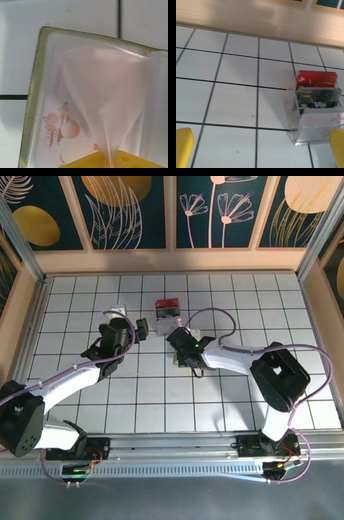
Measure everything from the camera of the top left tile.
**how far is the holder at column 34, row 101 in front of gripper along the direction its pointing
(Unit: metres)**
About 0.038 metres.

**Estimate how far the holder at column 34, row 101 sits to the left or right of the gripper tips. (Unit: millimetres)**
Left 54 millimetres.

